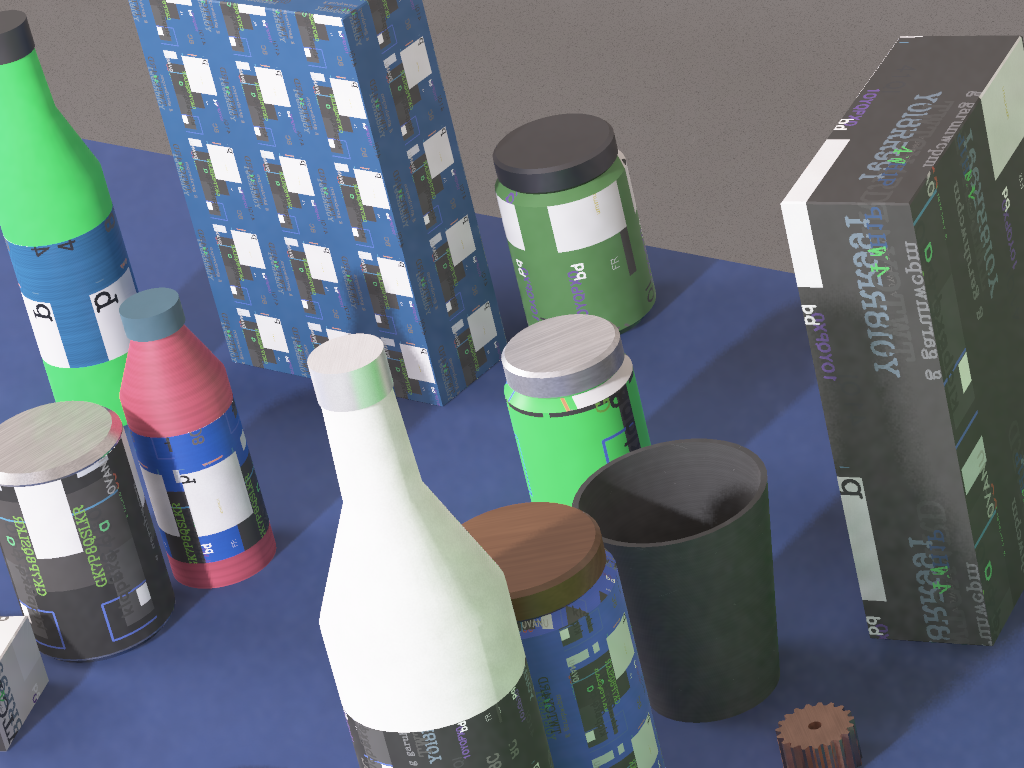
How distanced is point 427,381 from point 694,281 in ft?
0.543

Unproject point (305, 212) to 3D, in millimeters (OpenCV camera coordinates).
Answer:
(-108, -89, 2105)

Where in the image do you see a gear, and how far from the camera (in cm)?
(819, 738), 174.7 cm

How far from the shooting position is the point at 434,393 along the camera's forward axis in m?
2.116

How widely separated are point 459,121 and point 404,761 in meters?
2.732

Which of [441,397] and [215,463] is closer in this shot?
[215,463]

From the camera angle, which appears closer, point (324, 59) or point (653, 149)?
point (324, 59)

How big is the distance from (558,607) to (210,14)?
1.724 ft

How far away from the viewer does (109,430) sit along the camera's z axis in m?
1.940

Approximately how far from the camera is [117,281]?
2.146 metres

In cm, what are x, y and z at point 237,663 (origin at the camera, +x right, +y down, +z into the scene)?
(-13.2, 13.4, 194.3)

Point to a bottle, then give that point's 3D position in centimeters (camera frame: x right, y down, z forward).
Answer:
(60, 231), at (-23.7, -8.0, 211.8)

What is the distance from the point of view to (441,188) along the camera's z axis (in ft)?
6.850

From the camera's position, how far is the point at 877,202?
1715 mm

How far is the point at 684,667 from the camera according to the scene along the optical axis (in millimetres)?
1796

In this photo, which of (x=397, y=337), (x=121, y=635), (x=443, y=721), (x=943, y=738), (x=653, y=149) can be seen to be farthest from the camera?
(x=653, y=149)

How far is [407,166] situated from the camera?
206.4 centimetres

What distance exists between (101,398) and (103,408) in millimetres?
207

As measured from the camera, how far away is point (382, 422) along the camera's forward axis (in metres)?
1.546
